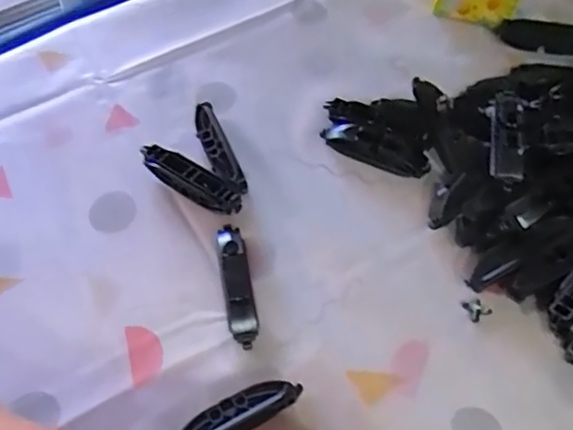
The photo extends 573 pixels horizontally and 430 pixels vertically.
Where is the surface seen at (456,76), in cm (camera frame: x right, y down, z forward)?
(13.9, -11.3, 47.9)

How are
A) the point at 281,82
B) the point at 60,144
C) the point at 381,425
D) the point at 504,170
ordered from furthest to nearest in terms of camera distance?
the point at 281,82 > the point at 60,144 > the point at 504,170 > the point at 381,425

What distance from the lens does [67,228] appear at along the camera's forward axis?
38.4cm

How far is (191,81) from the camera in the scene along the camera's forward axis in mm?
454

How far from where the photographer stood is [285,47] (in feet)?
1.54

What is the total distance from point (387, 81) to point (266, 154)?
12.2cm

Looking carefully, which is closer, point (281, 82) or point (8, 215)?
point (8, 215)

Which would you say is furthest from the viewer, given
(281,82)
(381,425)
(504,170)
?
(281,82)

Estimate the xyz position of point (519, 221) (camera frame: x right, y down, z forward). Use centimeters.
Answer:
(14.3, 0.4, 35.9)

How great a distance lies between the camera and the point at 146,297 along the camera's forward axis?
0.37 m

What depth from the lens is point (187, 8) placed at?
19.25 inches

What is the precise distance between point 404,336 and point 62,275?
22.4cm

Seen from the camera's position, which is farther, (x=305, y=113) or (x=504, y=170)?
(x=305, y=113)

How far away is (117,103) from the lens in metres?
0.44

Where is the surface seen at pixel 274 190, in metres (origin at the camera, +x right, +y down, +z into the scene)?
(-0.009, -0.018, 0.415)

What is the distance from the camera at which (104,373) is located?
343 mm

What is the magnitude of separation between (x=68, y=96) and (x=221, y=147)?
13.0 centimetres

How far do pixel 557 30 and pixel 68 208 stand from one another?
409 millimetres

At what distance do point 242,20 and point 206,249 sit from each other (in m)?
0.21

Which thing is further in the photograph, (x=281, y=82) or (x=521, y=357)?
(x=281, y=82)

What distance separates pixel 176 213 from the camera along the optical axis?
404 millimetres

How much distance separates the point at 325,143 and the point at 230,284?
0.452ft

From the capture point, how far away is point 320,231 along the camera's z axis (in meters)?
0.40
